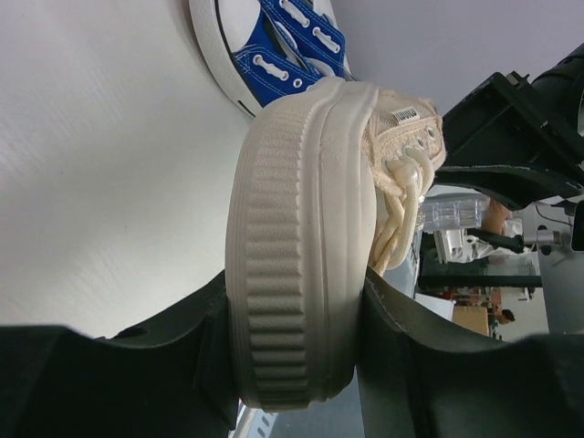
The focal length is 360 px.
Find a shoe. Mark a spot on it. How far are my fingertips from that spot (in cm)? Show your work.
Where the fingertips would meet: pixel (298, 265), depth ≈ 14.9 cm
Shoe: pixel (331, 145), depth ≈ 10.6 cm
Ahead = object depth - fingertip depth = 10.6 - 14.9 = -4.3 cm
Right of the fingertips ≈ 0.9 cm
Down from the fingertips ≈ -4.1 cm
Total distance = √(ahead² + right² + down²) = √((-4.3)² + 0.9² + (-4.1)²) = 6.0 cm
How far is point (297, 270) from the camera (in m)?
0.098
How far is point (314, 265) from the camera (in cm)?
9.9
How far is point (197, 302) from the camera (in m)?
0.094
